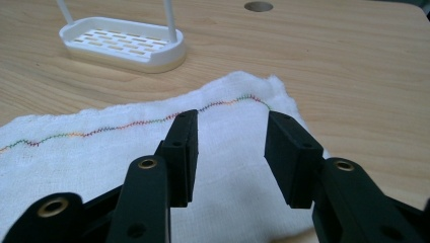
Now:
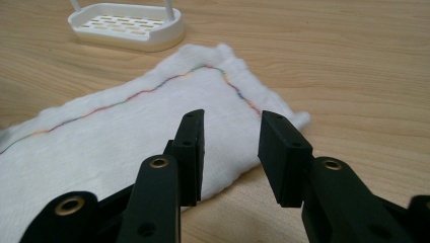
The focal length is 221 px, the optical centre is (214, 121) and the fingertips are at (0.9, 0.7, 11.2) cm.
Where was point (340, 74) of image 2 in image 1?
[345, 108]
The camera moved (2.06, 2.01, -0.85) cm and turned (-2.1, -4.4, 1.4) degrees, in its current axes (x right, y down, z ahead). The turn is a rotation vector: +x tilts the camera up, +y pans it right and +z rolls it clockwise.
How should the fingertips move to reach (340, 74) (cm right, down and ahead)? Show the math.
Same point in image 1: (345, 108)
Lens distortion: small
Corrected for the turn = (345, 108) rotated by (2.1, 4.4, -1.4) degrees = (369, 95)
Disparity in x = 369 − 340 = 29 px
Pixels from centre = 369 − 214 = 155 px
Depth = (focal length × move right − pixels from centre × move ahead) ÷ disparity = (221 × 2.06 − 155 × (-0.85)) ÷ 29 = (455.26 − (-131.75)) ÷ 29 = 587.01 ÷ 29 = 20.2 cm
Right of the camera = (x − centre x) × depth ÷ focal length = (340 − 214) × 20.2 ÷ 221 = 11.5 cm
Down from the camera = (y − centre y) × depth ÷ focal length = (74 − 121) × 20.2 ÷ 221 = -4.3 cm
From the fingertips = (right, down, depth) − fingertips = (11.5, -4.3, 20.2) − (0.9, 0.7, 11.2) = (10.6, -5.0, 9.0) cm
Would closing now pinch that exact spot? no
